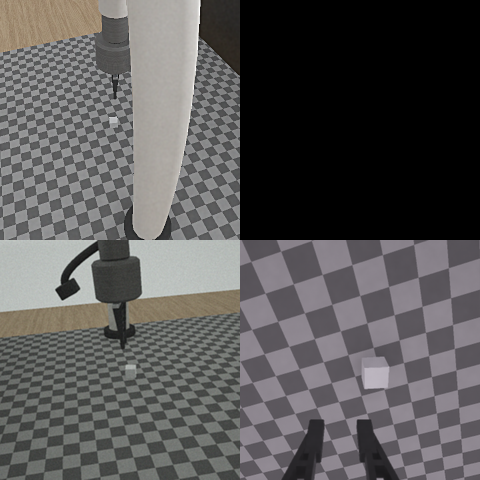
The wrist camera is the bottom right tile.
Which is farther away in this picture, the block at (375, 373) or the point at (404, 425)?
The point at (404, 425)
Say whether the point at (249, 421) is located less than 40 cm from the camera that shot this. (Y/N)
Y
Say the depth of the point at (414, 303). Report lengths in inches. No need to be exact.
7 in
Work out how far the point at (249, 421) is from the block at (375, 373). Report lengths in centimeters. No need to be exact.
14 cm
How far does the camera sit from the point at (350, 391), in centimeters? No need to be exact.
21 cm
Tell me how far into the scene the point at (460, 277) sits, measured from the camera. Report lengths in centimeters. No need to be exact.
17 cm
